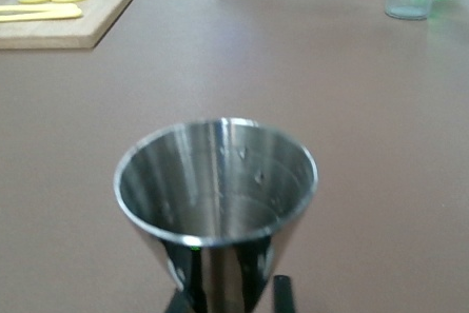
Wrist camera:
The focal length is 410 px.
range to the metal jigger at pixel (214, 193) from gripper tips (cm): 5.8
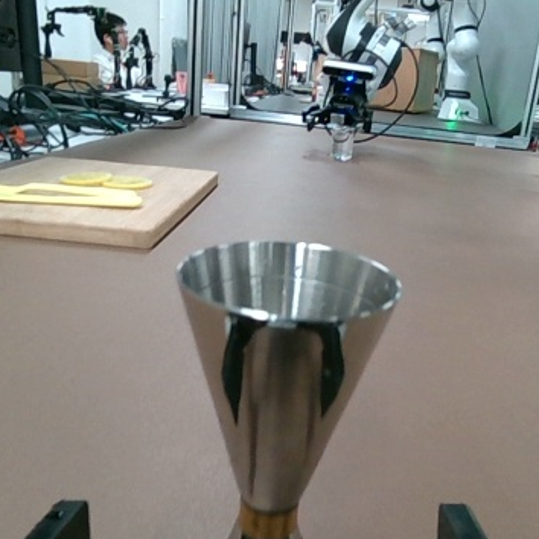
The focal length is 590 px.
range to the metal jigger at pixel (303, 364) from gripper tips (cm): 7.3
